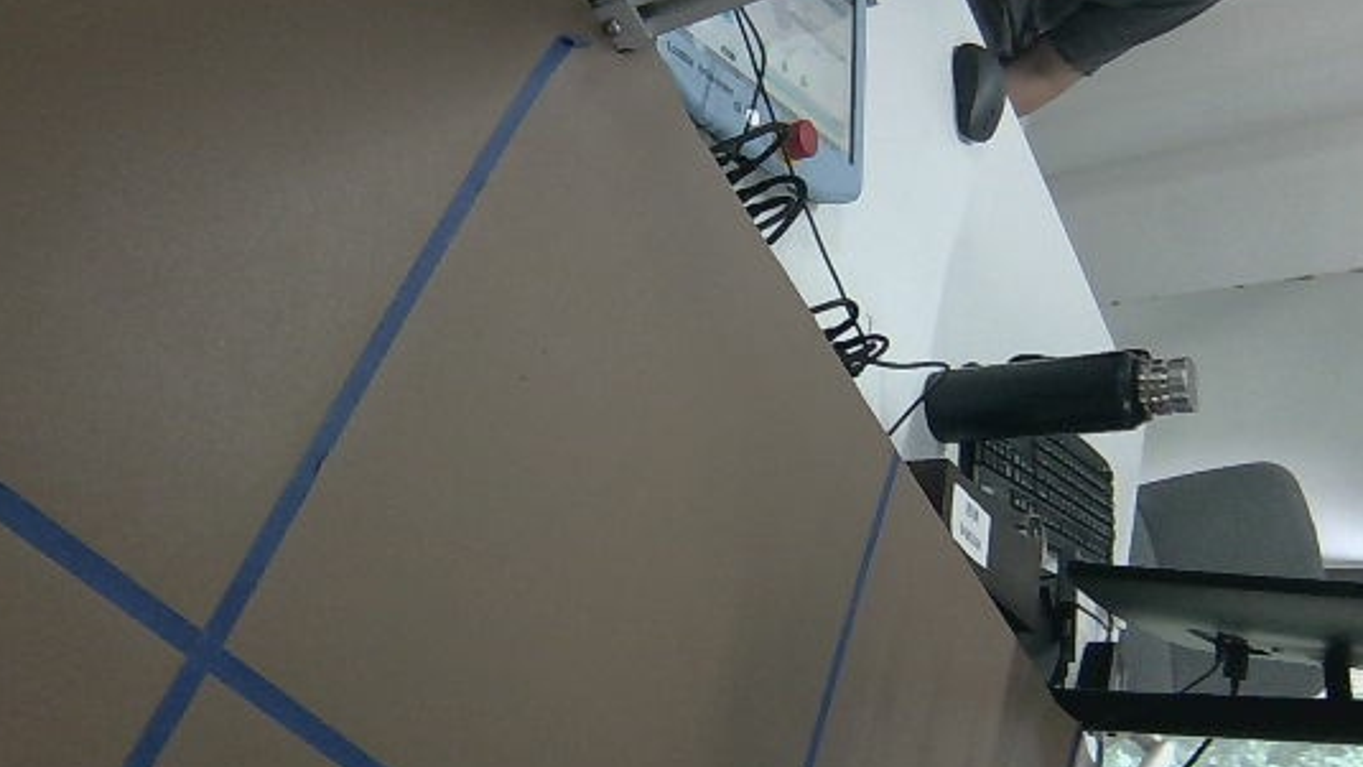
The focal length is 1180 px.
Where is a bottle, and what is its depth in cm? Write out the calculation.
Pixel: (1038, 396)
Edge pixels: (1057, 357), (1063, 431)
Size in the image = sqrt((1063 - 1057)^2 + (431 - 357)^2) = 74 px
True size ≈ 6.6 cm
Depth = focal length * true size / size in the image = 1180 * 6.6 / 74 = 105.2 cm
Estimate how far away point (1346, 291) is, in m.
2.08
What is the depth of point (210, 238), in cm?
42.4
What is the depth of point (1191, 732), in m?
1.14
